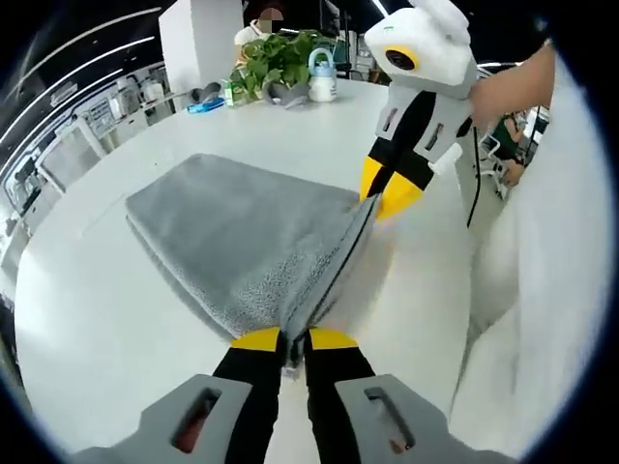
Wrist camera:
Which one is closer to the lens, pixel (445, 188) or pixel (254, 248), in this image?
Answer: Measured from the camera, the closer of pixel (445, 188) and pixel (254, 248) is pixel (254, 248).
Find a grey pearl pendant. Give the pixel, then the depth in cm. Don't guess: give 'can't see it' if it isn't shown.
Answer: can't see it
How far into the scene is pixel (238, 310), counting from the camera, in cm?
Answer: The range from the camera to pixel (238, 310) is 14.0 cm.
Out of pixel (309, 301) and the grey towel at (242, 242), which one is the farther away? Don't guess: give 'can't see it' if it isn't shown.
Answer: Of the two, pixel (309, 301) and the grey towel at (242, 242), the farther is the grey towel at (242, 242).
